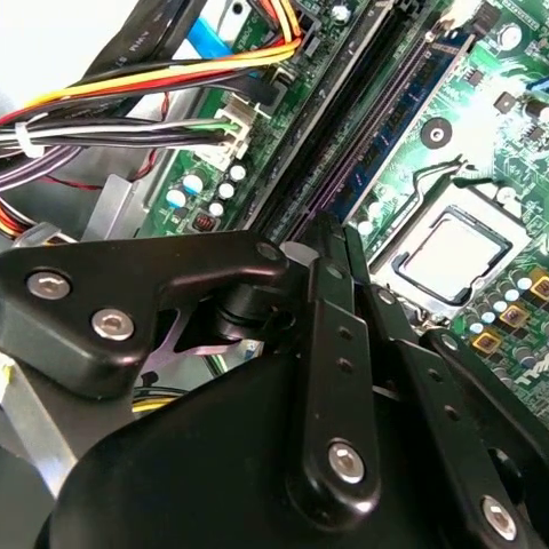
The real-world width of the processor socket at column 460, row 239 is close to 5.4 cm.
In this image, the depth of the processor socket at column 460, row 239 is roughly 18.8 cm.
